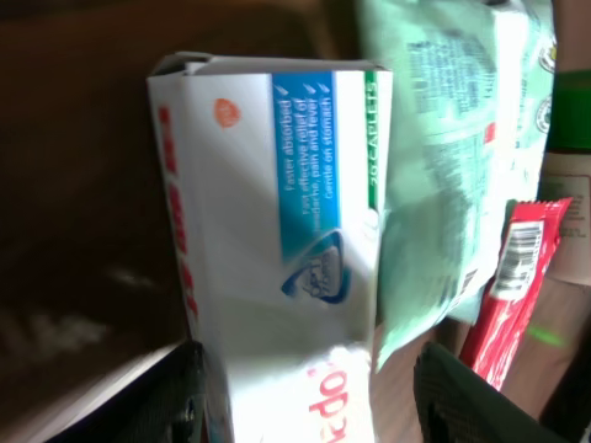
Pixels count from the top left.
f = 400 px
What depth would a depth sensor at the camera report for point <530, 372>? [metres] 0.294 metres.
What's the 3D distance point <269, 403> to point <437, 107>? [metres] 0.083 metres.
Order point <437, 107> and point <131, 394> by distance to the camera: which is closest? Point <131, 394>.
